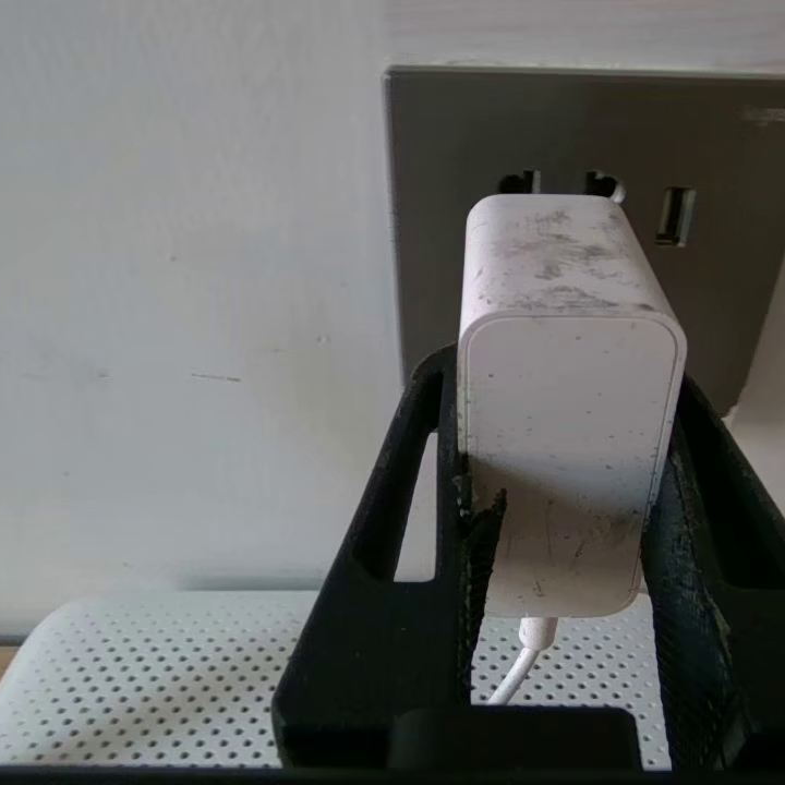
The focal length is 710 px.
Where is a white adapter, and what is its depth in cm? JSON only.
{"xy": [566, 394], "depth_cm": 9.5}
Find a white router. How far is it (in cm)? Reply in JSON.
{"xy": [161, 675], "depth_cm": 19.6}
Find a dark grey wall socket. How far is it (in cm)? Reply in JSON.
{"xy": [738, 142], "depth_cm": 14.1}
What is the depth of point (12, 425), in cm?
19.1
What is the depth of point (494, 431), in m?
0.098
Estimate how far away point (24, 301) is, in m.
0.170
